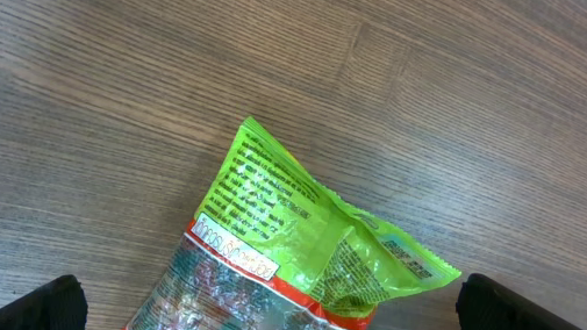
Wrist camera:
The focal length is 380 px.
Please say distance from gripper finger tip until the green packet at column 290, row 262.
Estimated at 0.097 m.
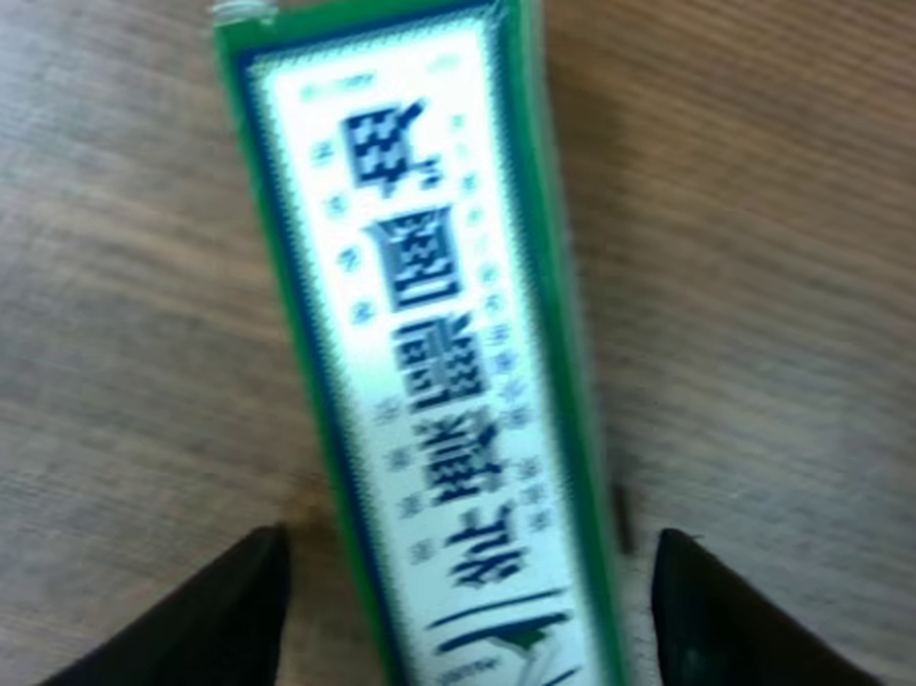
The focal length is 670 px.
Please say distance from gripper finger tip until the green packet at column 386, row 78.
Estimated at 0.066 m.
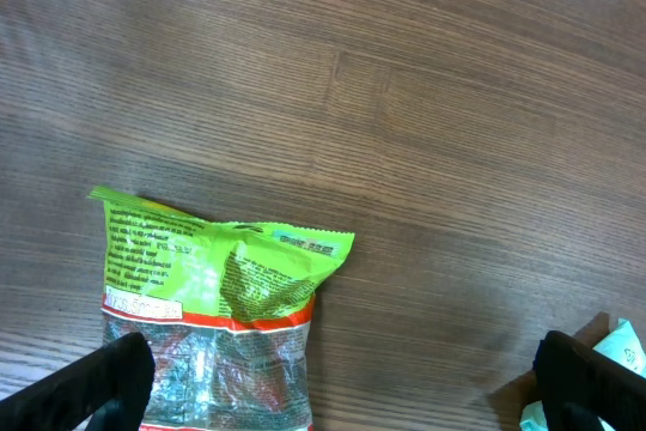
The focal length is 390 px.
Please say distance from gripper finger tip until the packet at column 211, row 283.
Estimated at 0.138 m.
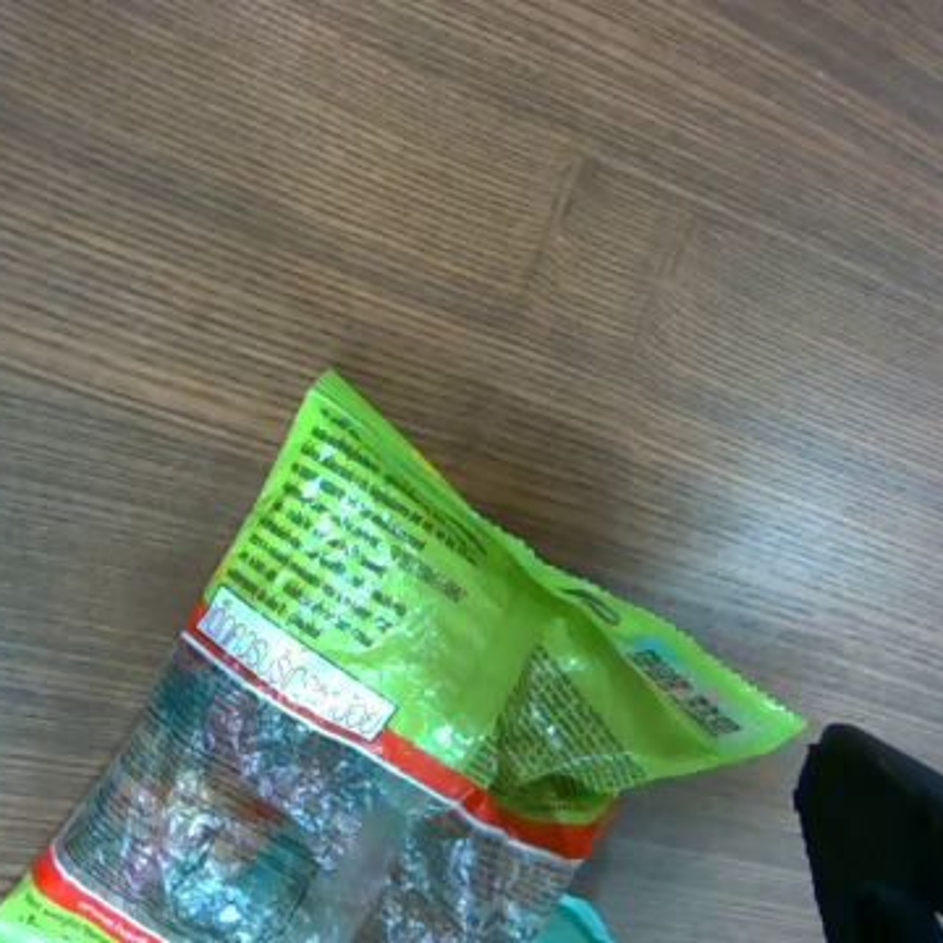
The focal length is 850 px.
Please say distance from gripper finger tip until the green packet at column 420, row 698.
Estimated at 0.097 m.
